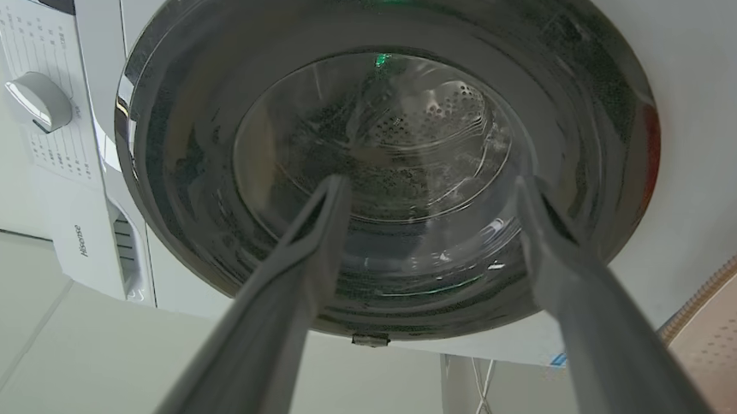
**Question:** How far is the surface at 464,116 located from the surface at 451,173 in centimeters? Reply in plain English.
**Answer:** The distance separating the surface at 464,116 and the surface at 451,173 is roughly 8.0cm.

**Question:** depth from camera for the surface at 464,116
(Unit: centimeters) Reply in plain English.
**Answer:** In camera coordinates, the surface at 464,116 has a depth of 41.6cm.

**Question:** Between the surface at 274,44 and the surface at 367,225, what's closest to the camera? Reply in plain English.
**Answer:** Comparing the surface at 274,44 and the surface at 367,225, the smaller distance from the camera belongs to the surface at 274,44.

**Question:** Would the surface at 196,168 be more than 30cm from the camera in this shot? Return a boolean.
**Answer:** True

